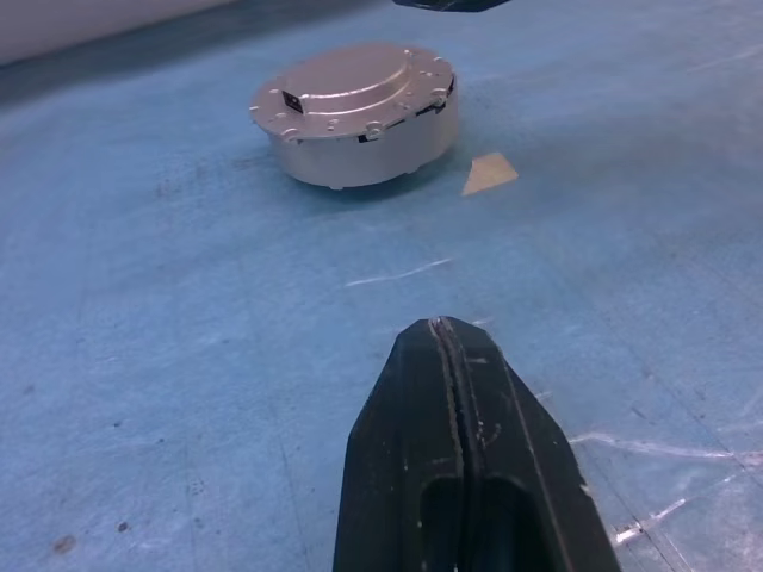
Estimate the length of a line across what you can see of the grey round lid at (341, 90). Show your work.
True size: about 9.3 cm
Edges: (257, 92), (452, 88)
Size in pixels = sqrt((452 - 257)^2 + (92 - 88)^2) = 195 px
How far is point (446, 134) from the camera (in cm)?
21.6
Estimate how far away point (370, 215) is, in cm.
21.5
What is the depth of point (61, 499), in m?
0.140
